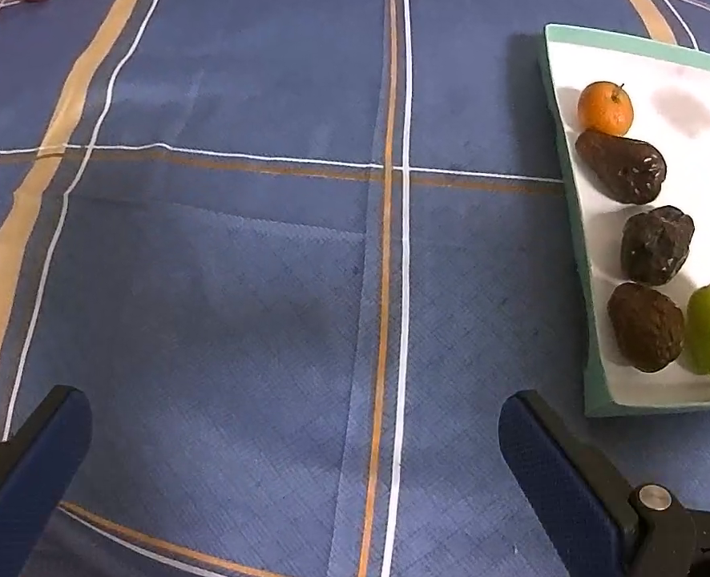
distance from camera to the point at (555, 129) - 26.4 cm
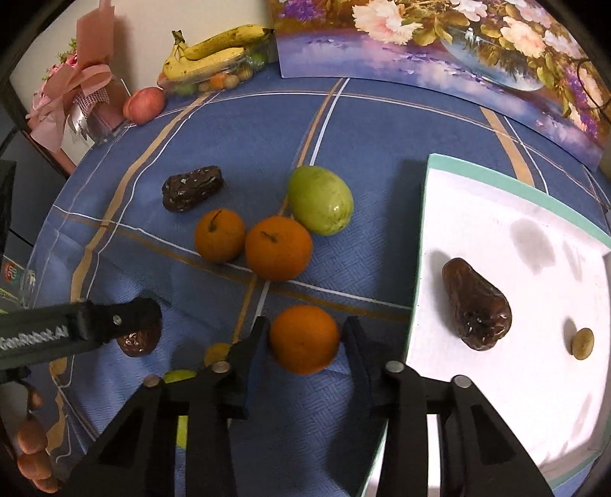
distance from camera to the point at (336, 156) - 17.6 cm
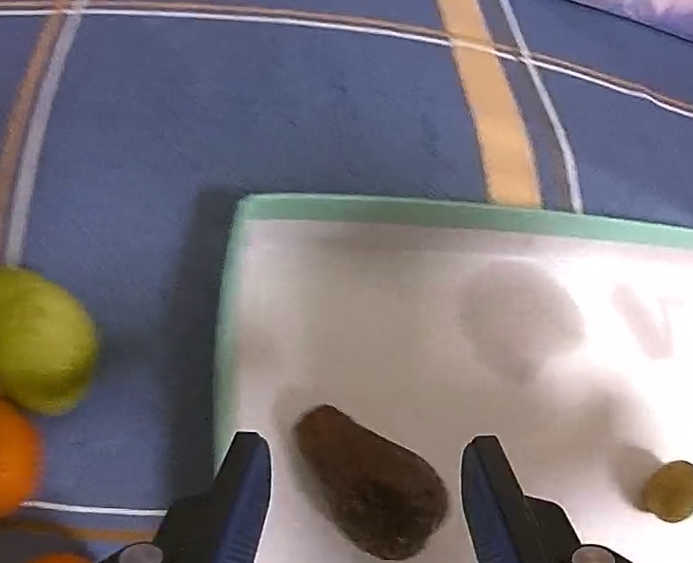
distance from camera to the point at (350, 121) - 24.4 cm
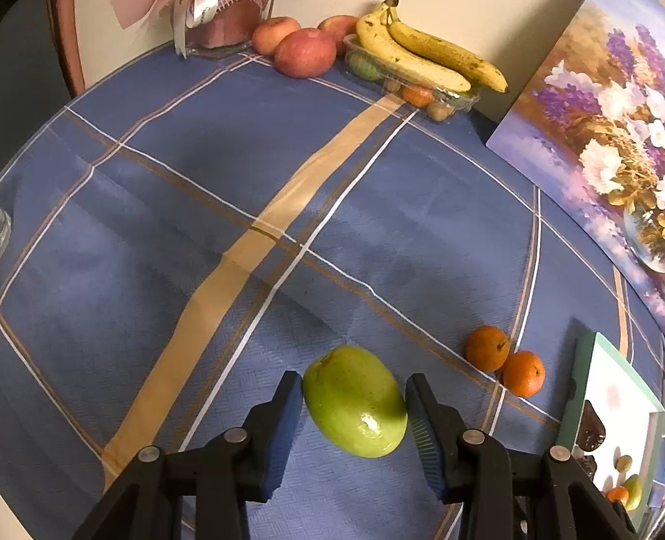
distance from camera to the point at (339, 196) - 24.5 cm
